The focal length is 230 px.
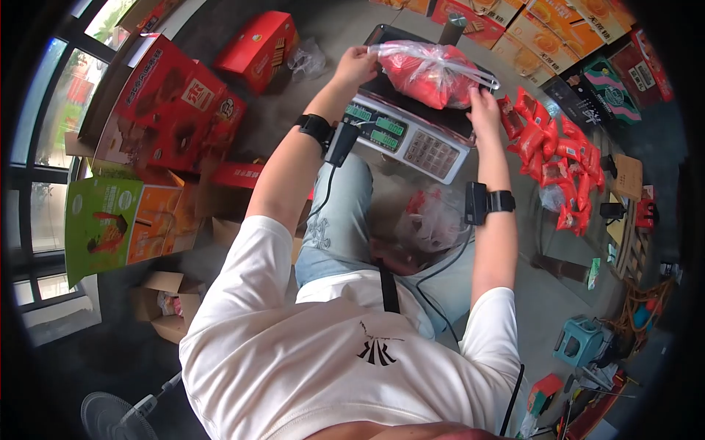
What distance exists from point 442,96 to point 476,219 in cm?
24.3

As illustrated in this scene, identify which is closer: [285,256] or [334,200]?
[285,256]

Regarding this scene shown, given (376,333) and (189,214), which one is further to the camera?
(189,214)

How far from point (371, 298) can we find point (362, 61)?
46.0 cm

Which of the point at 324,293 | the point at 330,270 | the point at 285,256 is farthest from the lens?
the point at 330,270

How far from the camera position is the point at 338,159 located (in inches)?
13.22

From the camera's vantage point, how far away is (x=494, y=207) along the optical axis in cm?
31.7

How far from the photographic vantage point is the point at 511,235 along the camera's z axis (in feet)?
0.98

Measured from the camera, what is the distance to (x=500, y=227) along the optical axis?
30.7cm

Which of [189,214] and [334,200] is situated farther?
[189,214]

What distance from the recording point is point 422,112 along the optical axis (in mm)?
451

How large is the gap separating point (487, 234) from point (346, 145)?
10.66 inches

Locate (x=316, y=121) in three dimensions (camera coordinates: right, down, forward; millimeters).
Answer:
(-54, -143, 325)

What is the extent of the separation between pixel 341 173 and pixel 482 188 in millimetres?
322

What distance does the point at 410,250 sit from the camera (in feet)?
3.13

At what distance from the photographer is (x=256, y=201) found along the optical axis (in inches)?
12.07

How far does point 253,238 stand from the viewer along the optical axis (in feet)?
0.87

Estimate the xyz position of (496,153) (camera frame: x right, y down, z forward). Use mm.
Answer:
(248, -105, 318)

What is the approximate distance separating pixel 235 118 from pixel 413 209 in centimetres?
96.9

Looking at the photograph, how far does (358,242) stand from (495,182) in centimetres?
35.0

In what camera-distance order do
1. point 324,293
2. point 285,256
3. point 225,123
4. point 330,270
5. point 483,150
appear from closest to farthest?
point 285,256
point 483,150
point 324,293
point 330,270
point 225,123

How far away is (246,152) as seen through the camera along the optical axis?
1147mm

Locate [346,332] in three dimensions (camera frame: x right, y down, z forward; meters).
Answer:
(-0.006, 0.150, 0.260)
